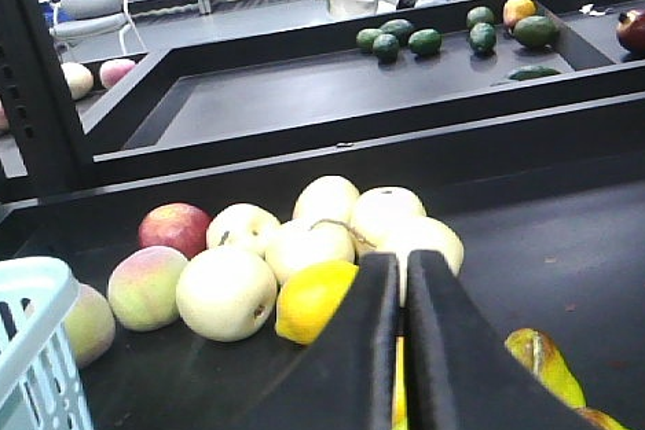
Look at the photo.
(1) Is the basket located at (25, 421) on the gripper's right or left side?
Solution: left
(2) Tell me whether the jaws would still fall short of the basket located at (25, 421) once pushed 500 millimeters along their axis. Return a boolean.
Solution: false
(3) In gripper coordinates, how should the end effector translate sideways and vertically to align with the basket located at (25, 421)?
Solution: left 218 millimeters and down 236 millimeters
